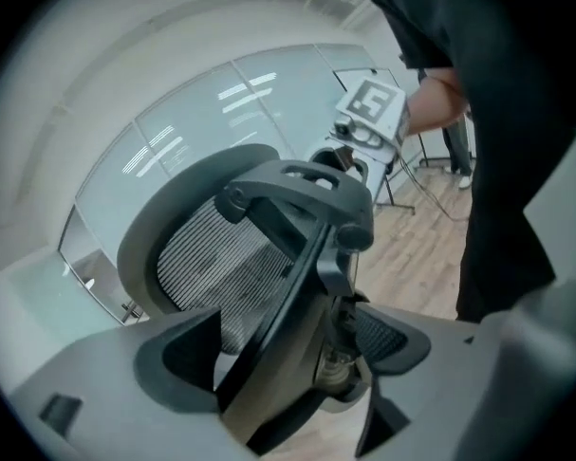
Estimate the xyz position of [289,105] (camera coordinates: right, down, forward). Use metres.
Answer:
(0.019, -1.249, 1.175)

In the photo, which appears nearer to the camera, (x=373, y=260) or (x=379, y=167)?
(x=379, y=167)

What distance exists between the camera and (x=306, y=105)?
1220 mm

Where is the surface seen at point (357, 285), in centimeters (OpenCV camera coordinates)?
(59.9, 47.8, 111.6)

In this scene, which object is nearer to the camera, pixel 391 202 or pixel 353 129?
pixel 353 129

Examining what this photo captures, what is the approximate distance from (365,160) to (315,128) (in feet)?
4.944

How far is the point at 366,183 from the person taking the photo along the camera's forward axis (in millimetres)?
179

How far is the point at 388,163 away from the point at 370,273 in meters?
1.232

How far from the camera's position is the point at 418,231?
44.38 inches

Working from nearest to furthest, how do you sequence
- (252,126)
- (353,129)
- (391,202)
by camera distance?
(353,129), (252,126), (391,202)

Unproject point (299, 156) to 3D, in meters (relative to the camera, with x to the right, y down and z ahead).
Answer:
(0.113, -0.736, 1.341)

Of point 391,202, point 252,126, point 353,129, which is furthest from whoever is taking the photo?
point 391,202

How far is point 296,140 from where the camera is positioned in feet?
4.235

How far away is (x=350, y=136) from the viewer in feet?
0.576

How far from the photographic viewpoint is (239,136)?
3.693 ft

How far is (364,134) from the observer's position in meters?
0.162

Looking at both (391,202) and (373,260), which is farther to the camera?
(391,202)

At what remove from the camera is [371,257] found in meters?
1.265

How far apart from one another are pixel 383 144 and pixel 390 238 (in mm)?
1492

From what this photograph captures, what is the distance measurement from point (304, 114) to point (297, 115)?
78 millimetres

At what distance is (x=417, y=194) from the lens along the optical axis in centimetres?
154.2

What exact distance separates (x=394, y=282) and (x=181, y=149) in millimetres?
2088

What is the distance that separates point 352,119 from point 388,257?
4.459 feet
